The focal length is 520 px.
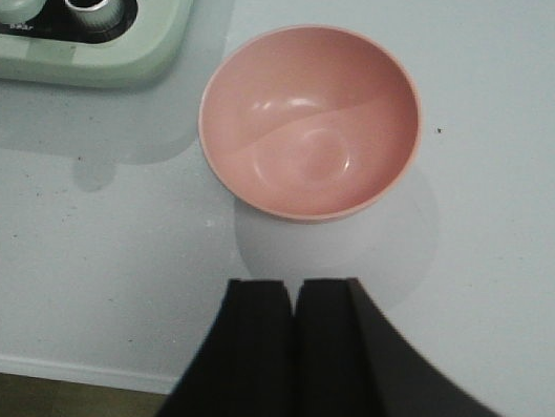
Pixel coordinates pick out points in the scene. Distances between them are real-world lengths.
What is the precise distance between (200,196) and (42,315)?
0.124 meters

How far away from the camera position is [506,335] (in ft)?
1.039

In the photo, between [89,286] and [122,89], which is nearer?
[89,286]

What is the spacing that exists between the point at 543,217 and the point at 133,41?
0.291m

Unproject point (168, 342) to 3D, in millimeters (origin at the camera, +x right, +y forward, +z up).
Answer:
(-67, 327, -83)

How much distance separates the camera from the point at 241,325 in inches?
3.67

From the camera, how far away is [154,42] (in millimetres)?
331

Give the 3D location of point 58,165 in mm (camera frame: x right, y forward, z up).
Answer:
(-156, 372, 31)

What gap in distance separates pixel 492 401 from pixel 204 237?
7.89 inches

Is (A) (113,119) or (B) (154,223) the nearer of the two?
(B) (154,223)

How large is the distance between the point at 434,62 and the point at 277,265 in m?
0.195

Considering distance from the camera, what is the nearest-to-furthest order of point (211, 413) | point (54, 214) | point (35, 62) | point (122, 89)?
point (211, 413)
point (35, 62)
point (54, 214)
point (122, 89)

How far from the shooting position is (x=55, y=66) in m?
0.334

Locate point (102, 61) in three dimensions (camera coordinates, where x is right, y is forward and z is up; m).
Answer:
(-0.112, 0.328, 0.094)

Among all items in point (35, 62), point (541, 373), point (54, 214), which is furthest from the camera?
point (54, 214)

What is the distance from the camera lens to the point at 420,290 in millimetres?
329

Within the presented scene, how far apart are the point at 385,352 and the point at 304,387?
0.045 ft

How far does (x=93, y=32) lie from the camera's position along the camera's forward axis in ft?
1.093

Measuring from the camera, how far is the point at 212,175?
1.193 feet

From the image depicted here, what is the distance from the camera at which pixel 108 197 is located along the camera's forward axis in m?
0.362

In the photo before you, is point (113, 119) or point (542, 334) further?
point (113, 119)

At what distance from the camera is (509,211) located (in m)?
0.342

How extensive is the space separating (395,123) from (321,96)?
0.055m
